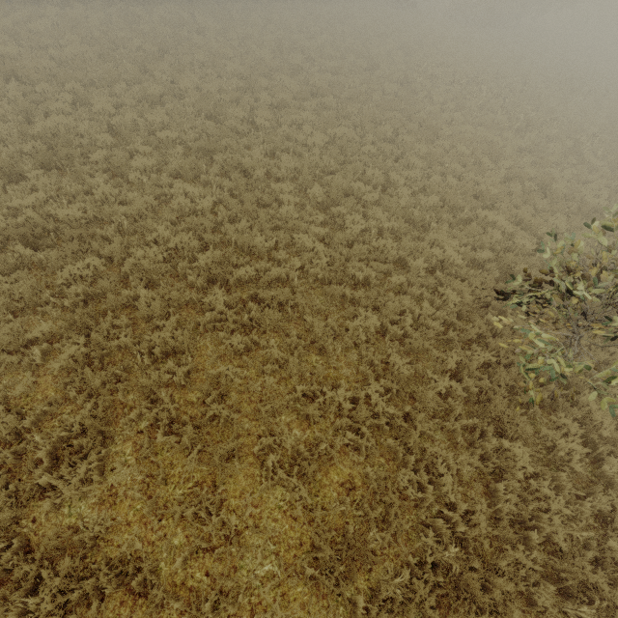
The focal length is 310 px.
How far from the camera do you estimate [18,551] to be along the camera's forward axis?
3.81m

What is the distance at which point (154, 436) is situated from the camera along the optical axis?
5.10 meters

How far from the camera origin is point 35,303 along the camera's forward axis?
6113mm

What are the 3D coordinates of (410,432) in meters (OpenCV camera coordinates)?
(1.73, 2.09, 5.24)

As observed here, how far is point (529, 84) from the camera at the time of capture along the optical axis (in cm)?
2069

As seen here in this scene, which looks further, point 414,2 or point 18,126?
point 414,2

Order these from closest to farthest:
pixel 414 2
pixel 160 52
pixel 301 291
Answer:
pixel 301 291
pixel 160 52
pixel 414 2

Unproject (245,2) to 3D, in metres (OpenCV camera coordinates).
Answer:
(-4.80, -23.29, 23.47)

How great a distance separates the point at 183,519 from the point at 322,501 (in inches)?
81.2

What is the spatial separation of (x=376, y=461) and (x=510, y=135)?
1629cm

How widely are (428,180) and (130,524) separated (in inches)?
510

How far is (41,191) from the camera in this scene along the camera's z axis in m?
7.59

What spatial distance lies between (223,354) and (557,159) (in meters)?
17.6

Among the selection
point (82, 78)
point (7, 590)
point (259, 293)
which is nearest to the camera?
point (7, 590)

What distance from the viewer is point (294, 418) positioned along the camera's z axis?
5.61 metres

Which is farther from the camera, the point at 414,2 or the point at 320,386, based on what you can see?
the point at 414,2

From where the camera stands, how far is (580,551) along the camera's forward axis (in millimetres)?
4918

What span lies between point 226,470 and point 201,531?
32.1 inches

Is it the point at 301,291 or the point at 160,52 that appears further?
the point at 160,52

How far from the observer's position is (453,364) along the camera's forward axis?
613 centimetres

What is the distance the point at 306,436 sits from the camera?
203 inches
